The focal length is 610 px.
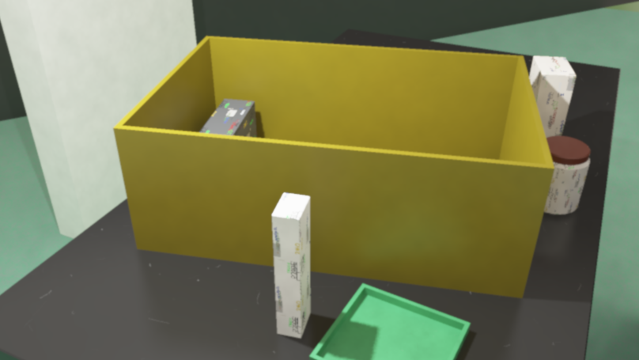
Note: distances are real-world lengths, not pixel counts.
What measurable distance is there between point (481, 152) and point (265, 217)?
0.520 metres

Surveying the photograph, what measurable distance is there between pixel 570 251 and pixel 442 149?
0.336 meters

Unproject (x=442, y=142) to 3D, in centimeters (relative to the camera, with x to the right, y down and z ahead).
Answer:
(24.4, -7.5, 121.1)

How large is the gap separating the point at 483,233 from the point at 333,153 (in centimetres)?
23.5

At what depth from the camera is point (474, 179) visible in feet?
2.618

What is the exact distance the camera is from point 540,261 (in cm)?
95.7

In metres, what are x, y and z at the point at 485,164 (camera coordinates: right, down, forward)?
(0.214, -0.019, 0.784)

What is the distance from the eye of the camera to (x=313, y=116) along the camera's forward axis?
1233mm

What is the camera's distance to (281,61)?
1.182m

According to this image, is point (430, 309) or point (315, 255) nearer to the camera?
point (430, 309)

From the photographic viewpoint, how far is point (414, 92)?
45.92 inches

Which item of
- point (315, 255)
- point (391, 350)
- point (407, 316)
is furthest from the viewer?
point (315, 255)

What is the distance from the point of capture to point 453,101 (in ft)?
3.814

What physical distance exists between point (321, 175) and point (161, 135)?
0.232m

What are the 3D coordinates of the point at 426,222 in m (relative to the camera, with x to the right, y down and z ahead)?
(0.149, 0.059, 0.847)

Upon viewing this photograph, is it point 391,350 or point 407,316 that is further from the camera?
point 407,316

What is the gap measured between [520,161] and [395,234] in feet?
0.833

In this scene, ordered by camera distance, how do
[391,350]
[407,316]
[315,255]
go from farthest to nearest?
[315,255], [407,316], [391,350]

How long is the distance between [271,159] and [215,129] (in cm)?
30.6

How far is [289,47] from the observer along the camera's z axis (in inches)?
45.84

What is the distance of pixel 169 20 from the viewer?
2.420m

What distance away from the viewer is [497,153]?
1203mm
